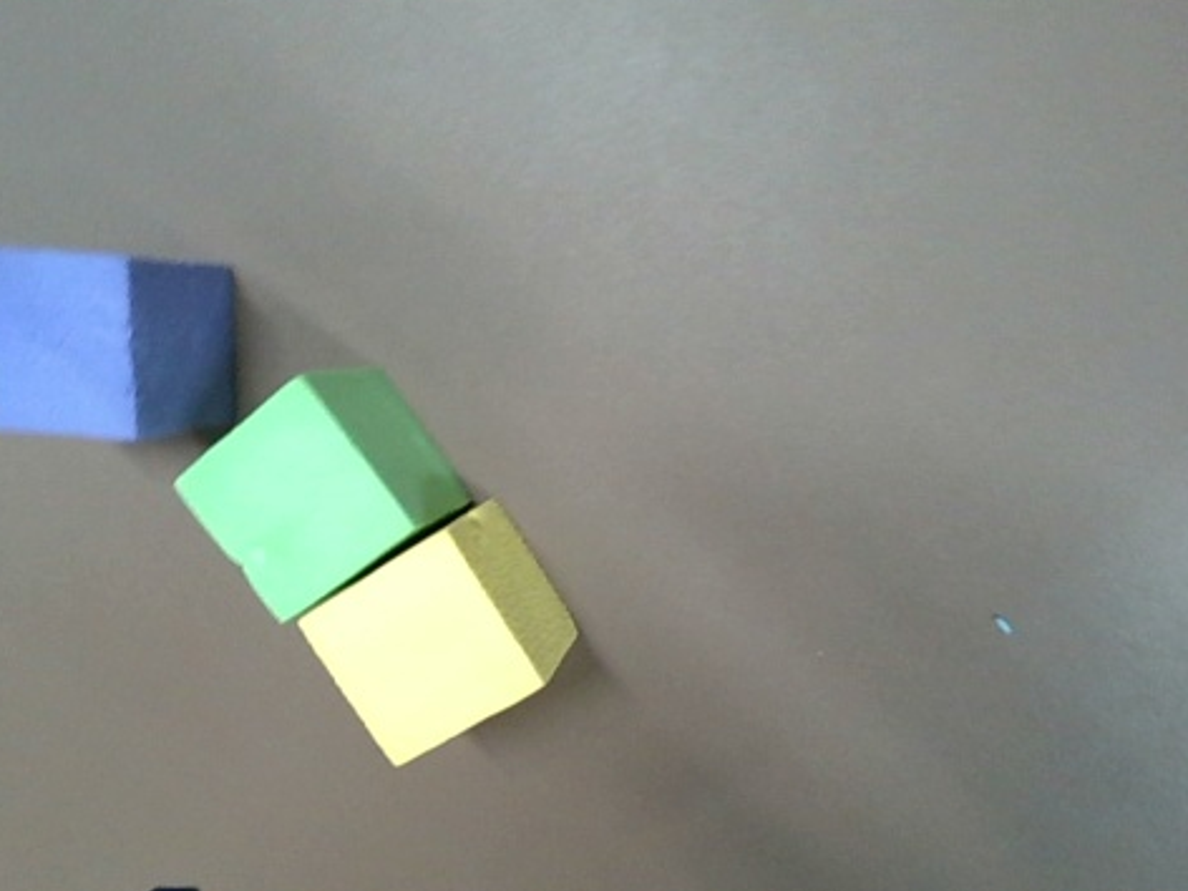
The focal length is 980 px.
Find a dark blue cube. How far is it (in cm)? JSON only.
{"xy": [101, 341], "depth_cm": 31.2}
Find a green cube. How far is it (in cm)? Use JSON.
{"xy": [320, 489], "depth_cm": 30.8}
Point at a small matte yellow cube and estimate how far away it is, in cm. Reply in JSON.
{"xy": [434, 630], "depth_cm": 31.2}
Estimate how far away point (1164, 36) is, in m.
0.28
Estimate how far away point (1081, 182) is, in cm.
29.0
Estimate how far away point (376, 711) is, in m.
0.33
